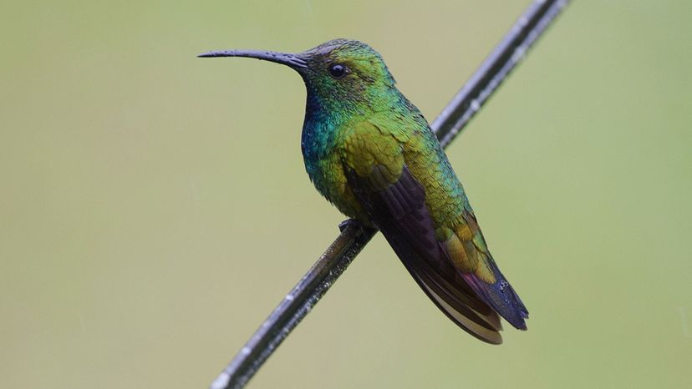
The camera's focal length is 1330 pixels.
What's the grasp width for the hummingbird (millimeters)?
The hummingbird has a width of 27 mm.
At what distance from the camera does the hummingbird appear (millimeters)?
In camera coordinates, the hummingbird has a depth of 307 mm.
